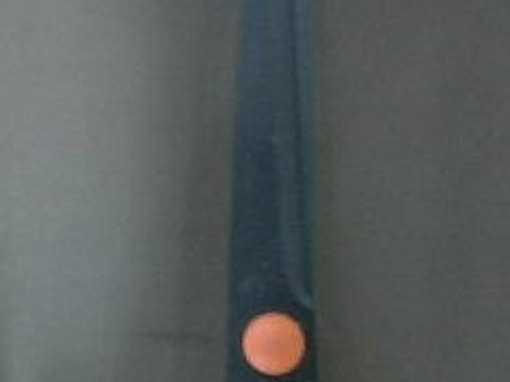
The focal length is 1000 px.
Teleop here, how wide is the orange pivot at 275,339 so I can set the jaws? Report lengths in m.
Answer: about 0.011 meters
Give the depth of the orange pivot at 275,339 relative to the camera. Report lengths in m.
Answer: about 0.166 meters
